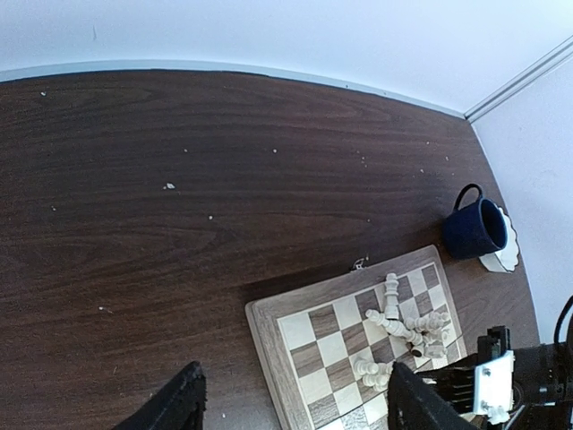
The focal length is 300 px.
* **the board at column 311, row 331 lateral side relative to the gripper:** right
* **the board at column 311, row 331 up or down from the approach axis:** down
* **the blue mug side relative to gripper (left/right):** right
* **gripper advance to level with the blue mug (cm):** 30.1
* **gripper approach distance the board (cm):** 15.5
